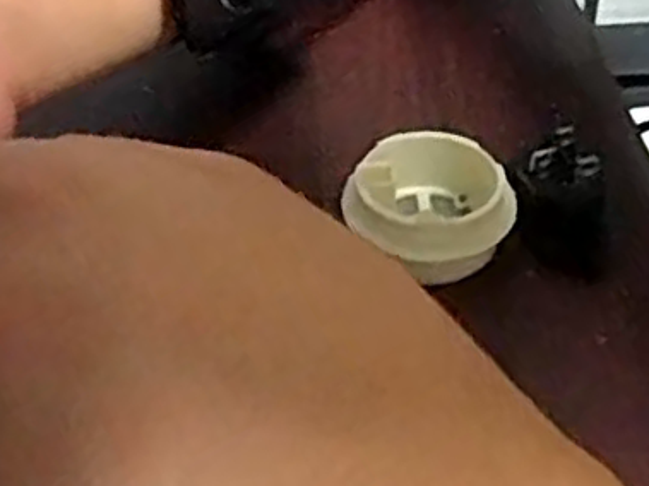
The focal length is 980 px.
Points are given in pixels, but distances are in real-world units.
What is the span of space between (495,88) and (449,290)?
0.093 meters

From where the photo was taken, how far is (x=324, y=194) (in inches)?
12.02

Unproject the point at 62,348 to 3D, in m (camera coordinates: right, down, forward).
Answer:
(-0.034, 0.014, 0.127)

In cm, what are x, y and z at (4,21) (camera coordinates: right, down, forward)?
(-7.8, -5.4, 23.1)

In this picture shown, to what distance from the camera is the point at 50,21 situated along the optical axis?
244 millimetres

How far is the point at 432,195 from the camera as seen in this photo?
0.302 metres

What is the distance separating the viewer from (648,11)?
59.3 cm

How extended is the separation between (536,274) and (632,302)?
1.02 inches

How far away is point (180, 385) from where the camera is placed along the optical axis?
0.427ft

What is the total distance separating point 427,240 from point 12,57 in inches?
4.67

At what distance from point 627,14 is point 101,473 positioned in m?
0.541

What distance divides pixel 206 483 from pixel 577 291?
175 millimetres

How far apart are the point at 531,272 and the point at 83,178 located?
0.572 ft

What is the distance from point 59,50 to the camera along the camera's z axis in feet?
0.813

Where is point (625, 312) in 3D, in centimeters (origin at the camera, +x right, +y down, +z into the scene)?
(8.1, 1.8, 27.8)

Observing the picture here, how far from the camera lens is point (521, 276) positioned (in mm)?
284

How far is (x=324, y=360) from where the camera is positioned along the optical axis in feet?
0.448

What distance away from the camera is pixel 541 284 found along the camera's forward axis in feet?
0.927
